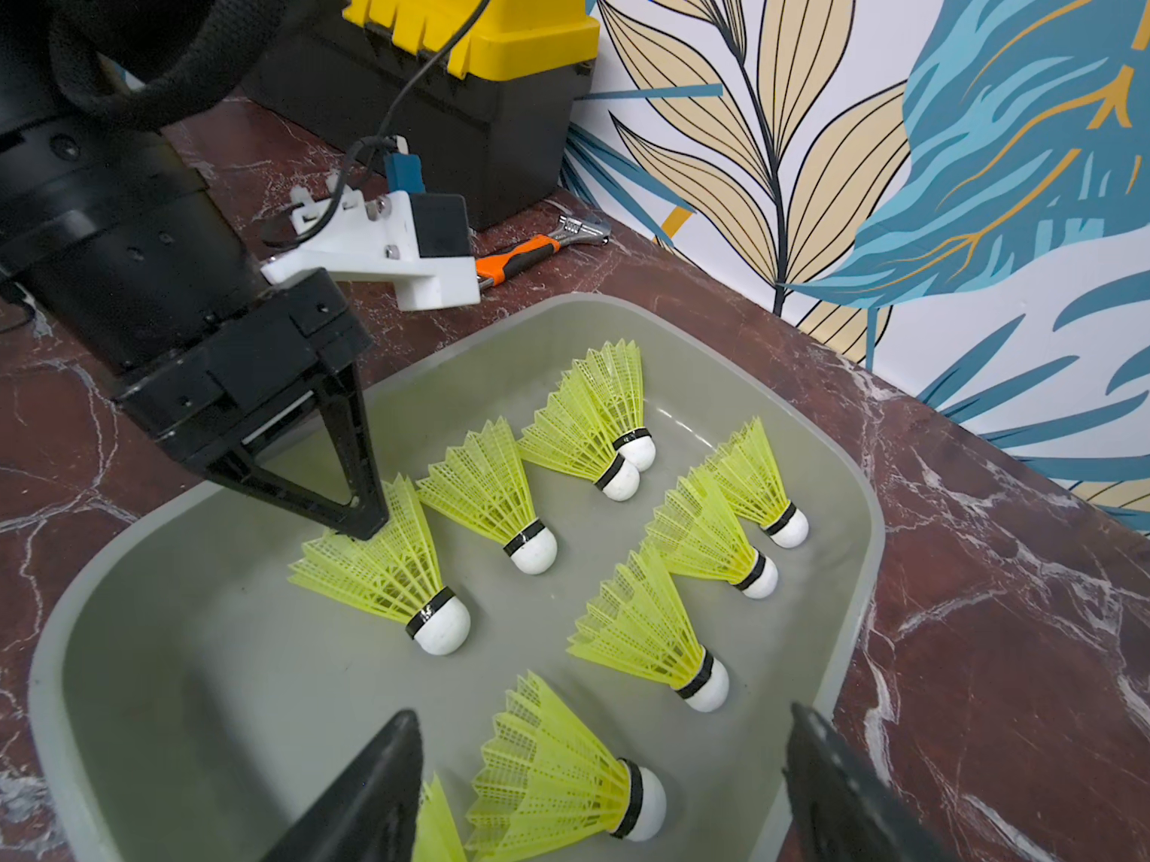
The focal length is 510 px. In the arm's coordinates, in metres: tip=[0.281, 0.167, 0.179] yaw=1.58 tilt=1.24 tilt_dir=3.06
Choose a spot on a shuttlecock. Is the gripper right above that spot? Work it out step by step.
Shuttlecock: at (565, 773)
Going straight down, the gripper lands at: (519, 845)
Offset right in the image ≈ 0.014 m
Offset up in the image ≈ 0.021 m
Image right, in the arm's axes = (cos(yaw), sin(yaw)) = (cos(1.58), sin(1.58)) = (-0.009, 1.000)
Image up, in the arm's axes = (-sin(yaw), cos(yaw)) = (-1.000, -0.009)
Move = offset right × image right + offset up × image up = 0.014 × (-0.009, 1.000) + 0.021 × (-1.000, -0.009) = (-0.021, 0.014) m
Target = tip + move = (0.281, 0.167) + (-0.021, 0.014) = (0.260, 0.181) m
Length of the move = √((-0.021)² + 0.014²) = 0.025 m
Lined up (within 0.02 m)? 0.025 ≥ 0.02, so no
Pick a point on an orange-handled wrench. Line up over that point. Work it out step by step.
Orange-handled wrench: at (521, 253)
Going straight down, the gripper lands at: (519, 845)
Offset right in the image ≈ -0.046 m
Offset up in the image ≈ 0.412 m
Image right, in the arm's axes = (cos(yaw), sin(yaw)) = (cos(1.58), sin(1.58)) = (-0.009, 1.000)
Image up, in the arm's axes = (-sin(yaw), cos(yaw)) = (-1.000, -0.009)
Move = offset right × image right + offset up × image up = -0.046 × (-0.009, 1.000) + 0.412 × (-1.000, -0.009) = (-0.412, -0.050) m
Target = tip + move = (0.281, 0.167) + (-0.412, -0.050) = (-0.131, 0.117) m
Length of the move = √((-0.412)² + (-0.050)²) = 0.415 m
Lined up before the move (within 0.02 m)? 0.415 ≥ 0.02, so no
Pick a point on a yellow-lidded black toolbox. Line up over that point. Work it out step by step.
Yellow-lidded black toolbox: at (485, 46)
Going straight down, the gripper lands at: (519, 845)
Offset right in the image ≈ -0.092 m
Offset up in the image ≈ 0.428 m
Image right, in the arm's axes = (cos(yaw), sin(yaw)) = (cos(1.58), sin(1.58)) = (-0.009, 1.000)
Image up, in the arm's axes = (-sin(yaw), cos(yaw)) = (-1.000, -0.009)
Move = offset right × image right + offset up × image up = -0.092 × (-0.009, 1.000) + 0.428 × (-1.000, -0.009) = (-0.427, -0.096) m
Target = tip + move = (0.281, 0.167) + (-0.427, -0.096) = (-0.146, 0.071) m
Length of the move = √((-0.427)² + (-0.096)²) = 0.438 m
Lined up before the move (within 0.02 m)? 0.438 ≥ 0.02, so no
